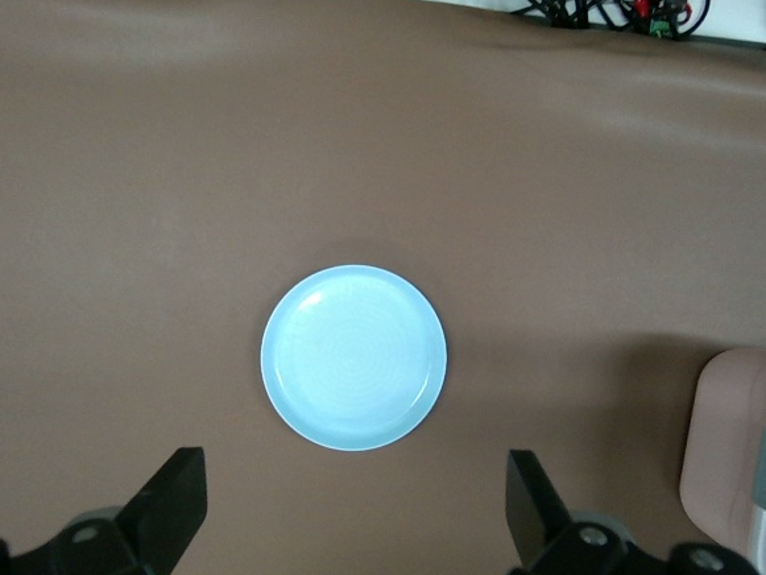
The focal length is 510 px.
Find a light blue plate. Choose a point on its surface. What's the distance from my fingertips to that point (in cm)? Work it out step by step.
Where the fingertips would meet: pixel (355, 478), depth ≈ 16.4 cm
Light blue plate: pixel (352, 351), depth ≈ 52.5 cm
Forward = object depth - fingertip depth = 52.5 - 16.4 = 36.1 cm
Right of the fingertips ≈ -2.6 cm
Down from the fingertips ≈ 0.6 cm
Distance = √(forward² + right² + down²) = √(36.1² + (-2.6)² + 0.6²) = 36.2 cm
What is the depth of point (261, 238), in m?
0.529
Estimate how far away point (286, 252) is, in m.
0.530
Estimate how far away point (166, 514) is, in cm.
12.5
